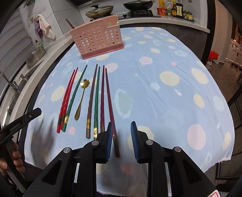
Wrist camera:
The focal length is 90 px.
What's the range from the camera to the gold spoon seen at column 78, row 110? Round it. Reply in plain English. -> The gold spoon seen at column 78, row 110 appears at a camera distance of 20 cm.
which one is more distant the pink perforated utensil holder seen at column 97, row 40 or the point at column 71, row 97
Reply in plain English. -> As for the pink perforated utensil holder seen at column 97, row 40 and the point at column 71, row 97, the farther away is the pink perforated utensil holder seen at column 97, row 40.
